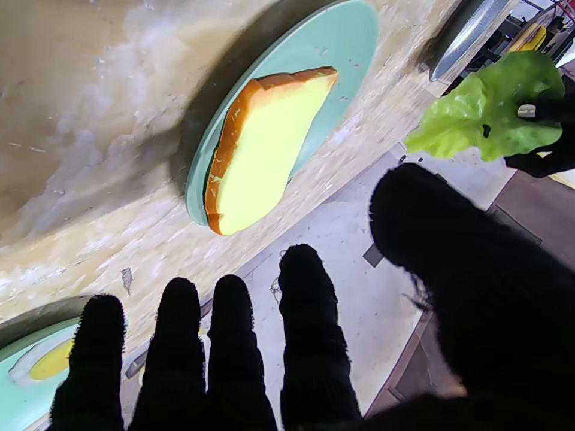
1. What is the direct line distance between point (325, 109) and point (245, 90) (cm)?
I get 13 cm.
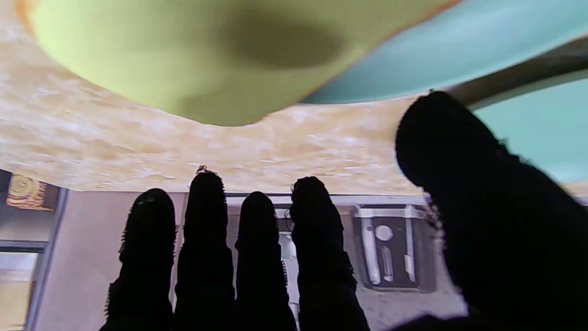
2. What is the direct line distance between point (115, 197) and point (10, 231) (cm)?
I get 15 cm.
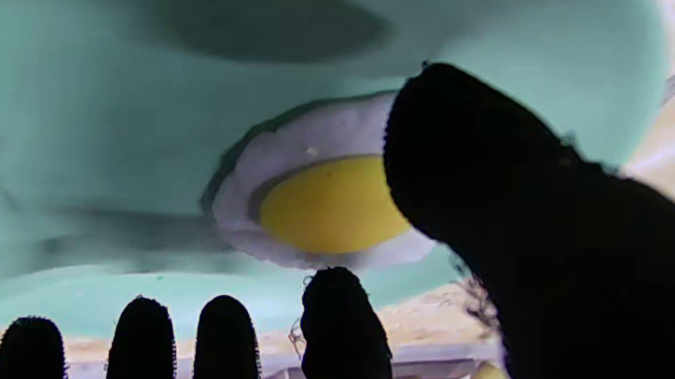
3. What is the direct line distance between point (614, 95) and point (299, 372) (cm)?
I get 29 cm.
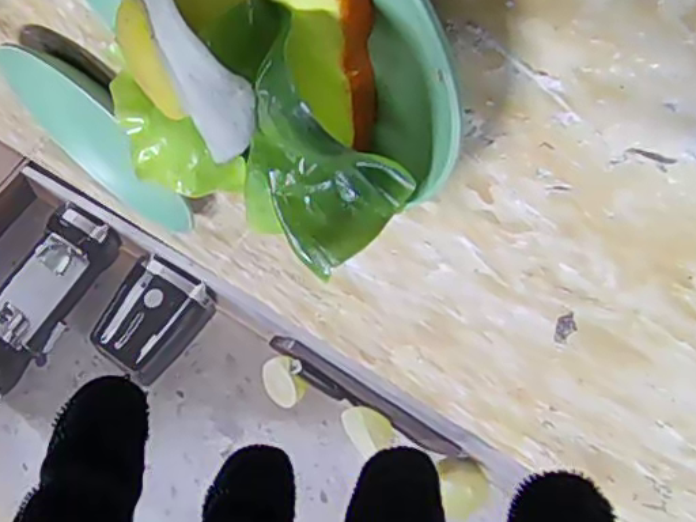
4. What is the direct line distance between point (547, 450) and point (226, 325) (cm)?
I get 31 cm.
